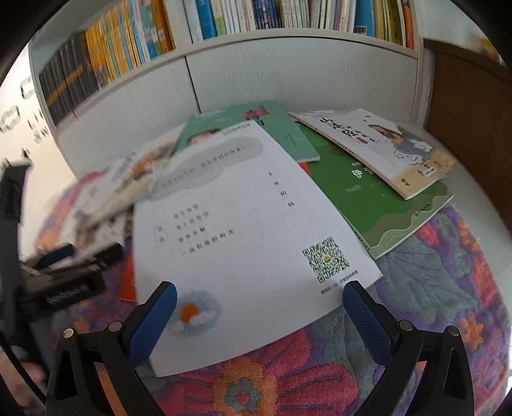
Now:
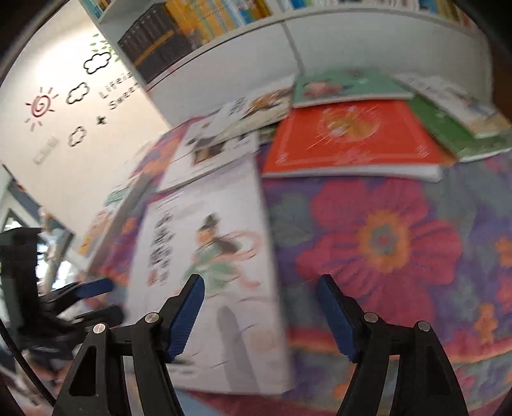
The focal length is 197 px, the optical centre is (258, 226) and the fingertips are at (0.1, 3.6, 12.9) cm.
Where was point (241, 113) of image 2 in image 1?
[120, 181]
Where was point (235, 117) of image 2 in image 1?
[114, 186]
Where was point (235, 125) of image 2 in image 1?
[109, 202]
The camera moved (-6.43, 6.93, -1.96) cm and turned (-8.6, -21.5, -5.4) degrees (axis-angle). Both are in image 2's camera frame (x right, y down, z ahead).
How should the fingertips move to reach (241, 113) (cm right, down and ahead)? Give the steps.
Same point in image 1: (120, 181)
Lens distortion: too large to triangulate
Depth ≈ 27.7 cm
Right of the camera ≈ -2.7 cm
Down from the camera ≈ -18.1 cm
Offset = (right, down, depth) - fingertips = (-2.7, -18.1, 27.7) - (0.1, 3.6, 12.9) = (-2.8, -21.7, 14.8) cm
If I closed now, would that point be between the fingertips? no
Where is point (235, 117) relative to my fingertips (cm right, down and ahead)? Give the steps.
Same point in image 1: (114, 186)
Lens distortion: too large to triangulate
Depth ≈ 27.8 cm
Right of the camera ≈ -3.7 cm
Down from the camera ≈ -17.3 cm
Offset = (right, down, depth) - fingertips = (-3.7, -17.3, 27.8) - (0.1, 3.6, 12.9) = (-3.8, -20.9, 14.9) cm
If I closed now, would that point be between the fingertips? no
